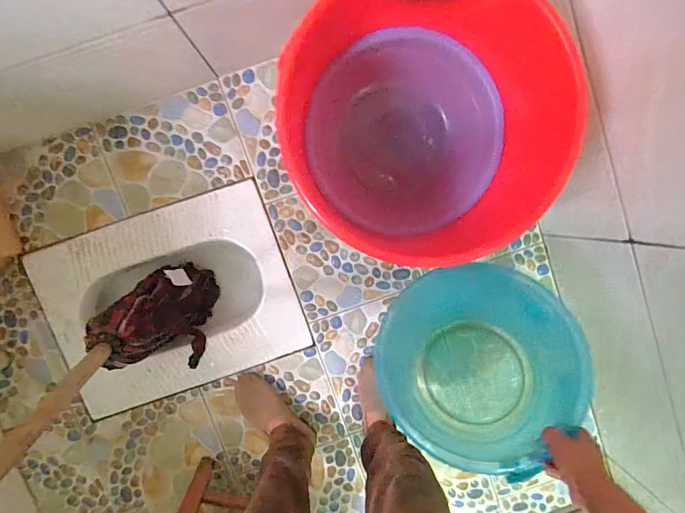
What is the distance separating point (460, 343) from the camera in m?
0.931

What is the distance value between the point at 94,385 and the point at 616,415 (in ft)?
3.877

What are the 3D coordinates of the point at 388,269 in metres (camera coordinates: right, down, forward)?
(0.106, 0.030, 0.911)

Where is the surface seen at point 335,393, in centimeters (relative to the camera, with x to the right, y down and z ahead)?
(-1.7, 32.9, 94.2)

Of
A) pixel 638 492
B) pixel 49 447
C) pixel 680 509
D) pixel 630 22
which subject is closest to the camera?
pixel 630 22

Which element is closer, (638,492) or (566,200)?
(566,200)

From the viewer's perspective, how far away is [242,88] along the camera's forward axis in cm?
86.1

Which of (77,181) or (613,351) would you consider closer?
(613,351)

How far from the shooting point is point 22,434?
39.6 cm

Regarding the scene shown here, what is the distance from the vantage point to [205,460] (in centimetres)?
95.3

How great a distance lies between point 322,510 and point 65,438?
65.1 cm

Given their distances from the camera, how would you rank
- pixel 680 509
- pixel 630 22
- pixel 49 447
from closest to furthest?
pixel 630 22 < pixel 680 509 < pixel 49 447

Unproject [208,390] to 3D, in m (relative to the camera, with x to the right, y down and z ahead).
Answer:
(-0.322, 0.322, 0.942)

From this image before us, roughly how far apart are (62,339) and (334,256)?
2.233 ft

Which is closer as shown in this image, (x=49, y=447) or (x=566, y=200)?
(x=566, y=200)

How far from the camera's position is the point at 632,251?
63.4cm

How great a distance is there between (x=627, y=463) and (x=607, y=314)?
1.186ft

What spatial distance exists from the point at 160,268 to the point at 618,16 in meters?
0.956

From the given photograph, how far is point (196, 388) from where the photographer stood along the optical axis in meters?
0.945

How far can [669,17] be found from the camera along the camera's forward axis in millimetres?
447

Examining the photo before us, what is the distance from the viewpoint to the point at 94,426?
0.949 meters

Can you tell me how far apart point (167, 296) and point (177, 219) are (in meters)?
0.188

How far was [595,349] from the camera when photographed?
839mm
